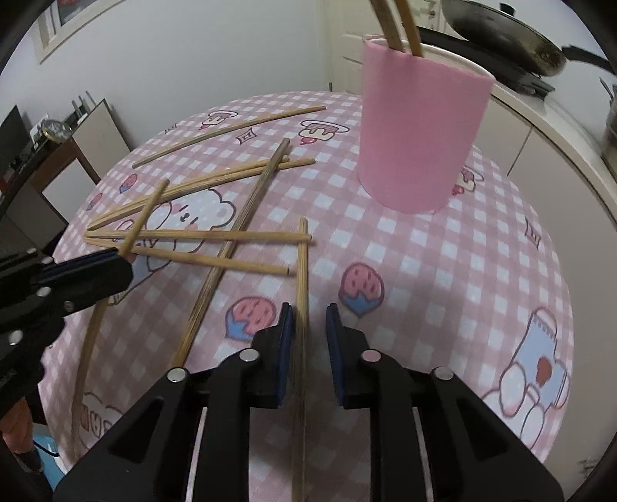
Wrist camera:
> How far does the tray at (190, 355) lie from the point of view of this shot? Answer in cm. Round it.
Not in this picture
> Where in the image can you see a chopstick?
(303, 278)
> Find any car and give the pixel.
Not visible
